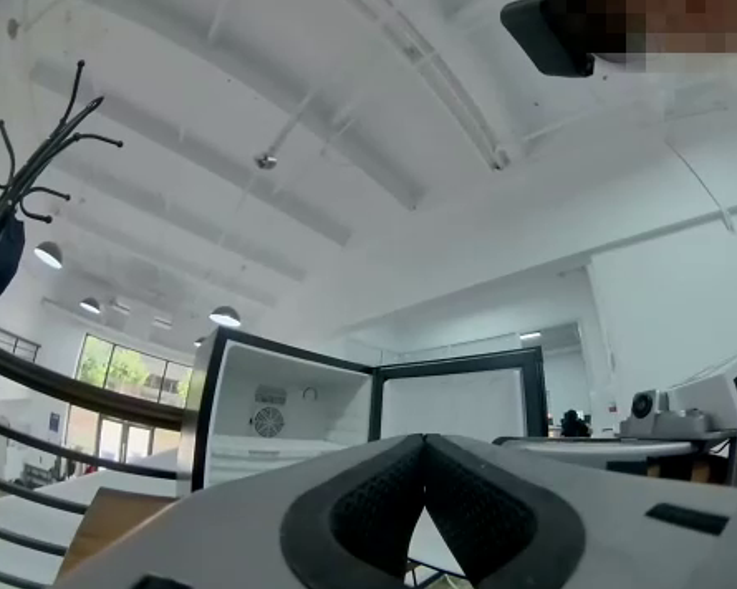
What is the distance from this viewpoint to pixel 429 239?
356.4 centimetres

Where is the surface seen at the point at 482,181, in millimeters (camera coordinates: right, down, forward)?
(1585, -1692, 3230)

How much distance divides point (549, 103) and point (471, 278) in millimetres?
2456

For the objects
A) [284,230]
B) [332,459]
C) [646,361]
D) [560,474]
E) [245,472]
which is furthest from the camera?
[284,230]

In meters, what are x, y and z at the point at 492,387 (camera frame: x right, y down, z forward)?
(0.324, 0.250, 0.577)

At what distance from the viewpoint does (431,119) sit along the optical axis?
9.241 ft

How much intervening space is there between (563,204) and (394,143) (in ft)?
7.664

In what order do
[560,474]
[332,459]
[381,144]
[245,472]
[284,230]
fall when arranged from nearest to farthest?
[560,474], [332,459], [245,472], [381,144], [284,230]

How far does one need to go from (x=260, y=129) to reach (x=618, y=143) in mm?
4589

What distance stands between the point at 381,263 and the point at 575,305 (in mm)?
3249

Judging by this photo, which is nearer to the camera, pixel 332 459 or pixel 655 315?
pixel 332 459

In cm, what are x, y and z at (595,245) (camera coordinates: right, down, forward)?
(213.0, -53.2, 177.7)

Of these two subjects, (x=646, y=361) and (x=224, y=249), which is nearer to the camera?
(x=646, y=361)

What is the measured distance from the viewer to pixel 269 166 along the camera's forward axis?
2783 millimetres

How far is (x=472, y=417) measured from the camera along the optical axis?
0.590 metres

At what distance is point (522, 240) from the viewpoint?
2432mm

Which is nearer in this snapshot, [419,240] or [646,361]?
[646,361]

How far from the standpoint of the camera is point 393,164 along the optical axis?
11.639ft

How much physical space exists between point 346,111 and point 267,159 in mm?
1177

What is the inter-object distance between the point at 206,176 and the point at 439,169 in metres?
3.701

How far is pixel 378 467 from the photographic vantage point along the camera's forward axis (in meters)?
0.072

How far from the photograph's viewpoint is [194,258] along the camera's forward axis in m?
5.314

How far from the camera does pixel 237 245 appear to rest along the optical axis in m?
5.082
